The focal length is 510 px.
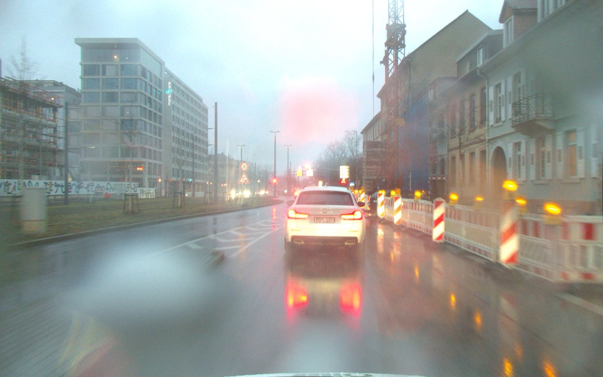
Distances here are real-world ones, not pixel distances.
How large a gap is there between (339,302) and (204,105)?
2499 cm

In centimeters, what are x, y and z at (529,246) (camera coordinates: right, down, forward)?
(354, 92, 806)

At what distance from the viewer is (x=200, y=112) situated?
3324cm

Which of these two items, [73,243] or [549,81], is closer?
[73,243]

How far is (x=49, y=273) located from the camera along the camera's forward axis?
45.1 ft

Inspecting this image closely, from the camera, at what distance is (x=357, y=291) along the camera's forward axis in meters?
10.3

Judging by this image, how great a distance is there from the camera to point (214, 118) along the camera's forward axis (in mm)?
33323

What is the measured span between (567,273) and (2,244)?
1121cm

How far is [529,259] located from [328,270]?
3.79m

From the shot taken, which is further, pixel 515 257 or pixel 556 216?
pixel 515 257

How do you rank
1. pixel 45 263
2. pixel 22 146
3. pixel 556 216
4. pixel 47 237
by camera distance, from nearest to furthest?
pixel 556 216 → pixel 47 237 → pixel 45 263 → pixel 22 146

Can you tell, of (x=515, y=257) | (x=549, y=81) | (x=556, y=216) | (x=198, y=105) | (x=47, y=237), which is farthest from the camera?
(x=198, y=105)

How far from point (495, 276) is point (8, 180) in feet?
223

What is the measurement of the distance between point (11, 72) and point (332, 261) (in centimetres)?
1251

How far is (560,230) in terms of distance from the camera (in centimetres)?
811

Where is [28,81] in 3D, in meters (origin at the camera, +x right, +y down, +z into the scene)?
(-8.95, -3.19, 16.35)

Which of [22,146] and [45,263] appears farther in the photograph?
[22,146]

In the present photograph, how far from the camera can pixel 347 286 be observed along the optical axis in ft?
33.6

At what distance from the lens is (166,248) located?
37.7 ft

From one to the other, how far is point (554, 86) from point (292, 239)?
18.1 meters

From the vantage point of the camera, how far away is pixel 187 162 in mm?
33205

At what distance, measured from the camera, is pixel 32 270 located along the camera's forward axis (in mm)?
13622

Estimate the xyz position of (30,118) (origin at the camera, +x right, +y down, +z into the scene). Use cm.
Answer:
(-876, -201, 1608)
